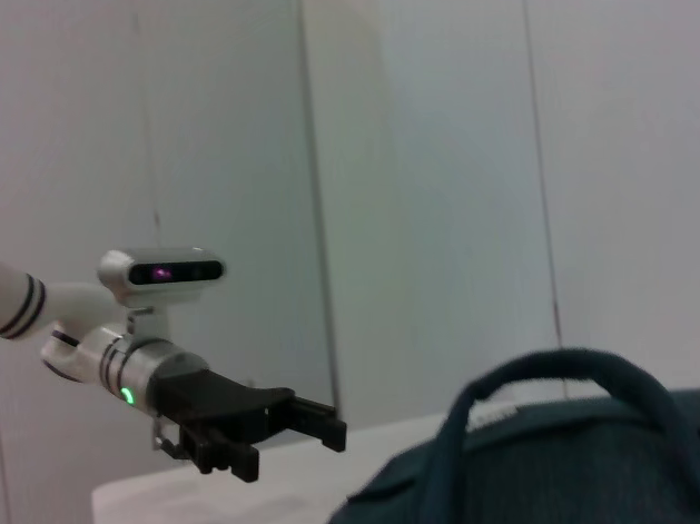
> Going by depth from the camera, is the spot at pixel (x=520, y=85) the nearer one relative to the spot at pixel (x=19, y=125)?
yep
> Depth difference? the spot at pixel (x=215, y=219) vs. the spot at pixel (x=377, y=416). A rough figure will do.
0.2 m
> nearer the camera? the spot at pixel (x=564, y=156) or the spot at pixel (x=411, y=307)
the spot at pixel (x=564, y=156)
